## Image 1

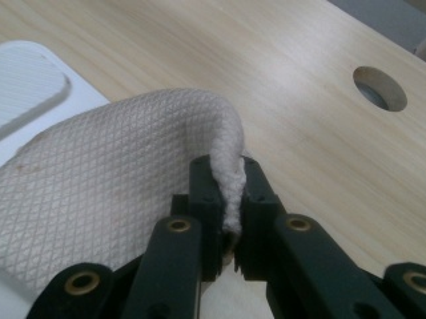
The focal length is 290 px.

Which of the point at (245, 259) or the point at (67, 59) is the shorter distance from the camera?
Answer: The point at (245, 259)
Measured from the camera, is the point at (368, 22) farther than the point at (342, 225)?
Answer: Yes
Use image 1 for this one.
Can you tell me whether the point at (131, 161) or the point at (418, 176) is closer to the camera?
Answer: The point at (131, 161)
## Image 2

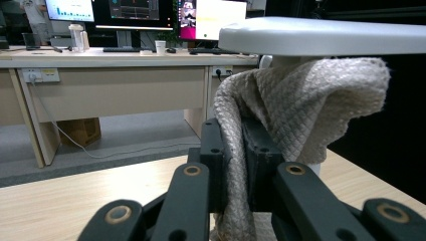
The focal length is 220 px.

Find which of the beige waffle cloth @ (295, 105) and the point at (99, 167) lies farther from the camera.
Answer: The point at (99, 167)
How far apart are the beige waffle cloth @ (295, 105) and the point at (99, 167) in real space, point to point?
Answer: 171.7 cm
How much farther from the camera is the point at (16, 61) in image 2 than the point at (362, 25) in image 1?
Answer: 89.8 cm
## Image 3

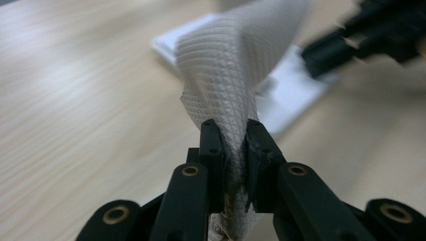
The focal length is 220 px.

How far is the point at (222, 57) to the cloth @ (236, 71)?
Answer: 0.8 cm
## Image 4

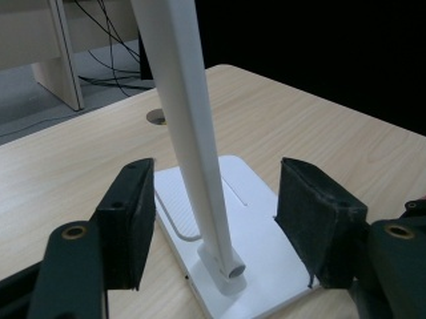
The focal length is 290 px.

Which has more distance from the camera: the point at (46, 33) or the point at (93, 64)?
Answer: The point at (93, 64)
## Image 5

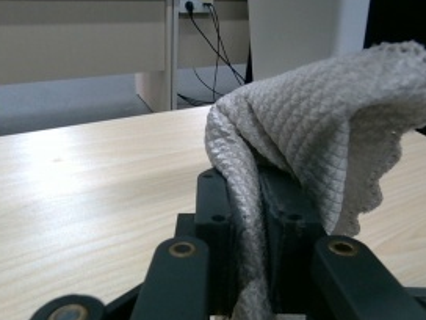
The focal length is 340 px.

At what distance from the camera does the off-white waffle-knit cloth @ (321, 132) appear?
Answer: 8.4 cm
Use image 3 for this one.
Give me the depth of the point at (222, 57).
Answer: 8.8 cm
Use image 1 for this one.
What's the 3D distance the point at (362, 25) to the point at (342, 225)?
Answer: 22.6 cm
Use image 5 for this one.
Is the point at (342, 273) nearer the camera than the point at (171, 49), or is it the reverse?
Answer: The point at (342, 273)
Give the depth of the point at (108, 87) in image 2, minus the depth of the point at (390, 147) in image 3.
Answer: 127.7 cm
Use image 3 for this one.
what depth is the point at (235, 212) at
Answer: 9.2 cm
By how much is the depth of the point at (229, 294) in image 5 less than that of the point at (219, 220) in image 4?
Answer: 8.0 cm
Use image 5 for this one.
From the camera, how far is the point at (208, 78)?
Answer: 239.4 cm
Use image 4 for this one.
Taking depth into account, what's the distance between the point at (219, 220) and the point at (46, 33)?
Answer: 155.4 cm
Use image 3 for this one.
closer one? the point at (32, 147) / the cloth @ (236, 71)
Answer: The cloth @ (236, 71)
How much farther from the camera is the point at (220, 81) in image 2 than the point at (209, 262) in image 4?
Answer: 152.2 cm
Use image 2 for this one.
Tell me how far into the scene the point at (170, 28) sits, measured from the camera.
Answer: 186.9 cm
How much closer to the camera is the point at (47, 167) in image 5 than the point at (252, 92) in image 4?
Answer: 14.4 cm
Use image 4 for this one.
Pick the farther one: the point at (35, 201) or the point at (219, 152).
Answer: The point at (219, 152)
